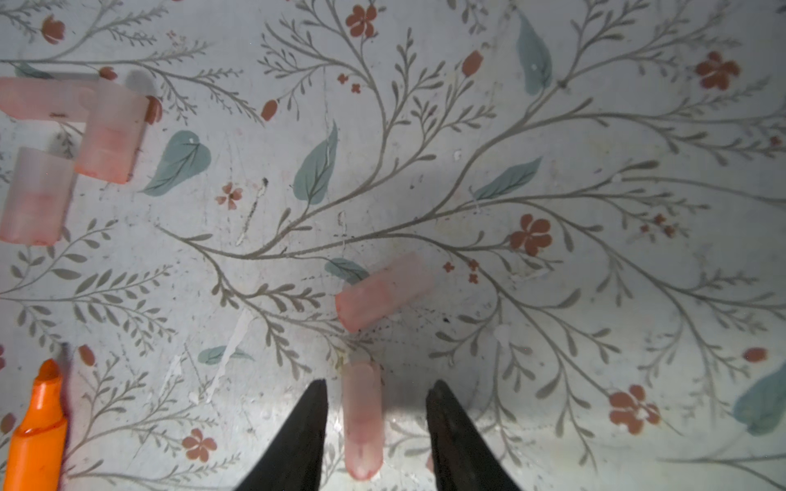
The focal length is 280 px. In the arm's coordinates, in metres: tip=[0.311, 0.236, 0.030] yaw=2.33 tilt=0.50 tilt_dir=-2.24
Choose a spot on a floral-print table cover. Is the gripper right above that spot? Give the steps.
Floral-print table cover: at (549, 144)
Where the gripper would land: (379, 371)
Offset right in the picture ≈ 0.068 m
Offset up in the picture ≈ 0.086 m
Picture right, in the arm's axes = (cos(yaw), sin(yaw)) = (cos(2.33), sin(2.33)) = (-0.688, 0.725)
Picture up, in the arm's axes = (-sin(yaw), cos(yaw)) = (-0.725, -0.688)
Move = offset right * picture right + offset up * picture up = 0.068 * (-0.688, 0.725) + 0.086 * (-0.725, -0.688) = (-0.109, -0.010) m
New position = tip + move = (0.311, 0.236) + (-0.109, -0.010) = (0.202, 0.226) m
Length of the move = sqrt((-0.109)^2 + (-0.010)^2) = 0.109 m
Lined up (within 0.02 m)? 0.109 >= 0.02, so no
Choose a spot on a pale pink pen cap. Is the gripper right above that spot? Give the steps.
Pale pink pen cap: at (116, 121)
Where the gripper would land: (379, 371)
Offset right in the picture ≈ -0.103 m
Offset up in the picture ≈ 0.095 m
Picture right, in the arm's axes = (cos(yaw), sin(yaw)) = (cos(2.33), sin(2.33)) = (-0.688, 0.725)
Picture up, in the arm's axes = (-sin(yaw), cos(yaw)) = (-0.725, -0.688)
Move = offset right * picture right + offset up * picture up = -0.103 * (-0.688, 0.725) + 0.095 * (-0.725, -0.688) = (0.002, -0.140) m
New position = tip + move = (0.311, 0.236) + (0.002, -0.140) = (0.313, 0.096) m
Length of the move = sqrt(0.002^2 + (-0.140)^2) = 0.140 m
Lined up (within 0.02 m)? 0.140 >= 0.02, so no
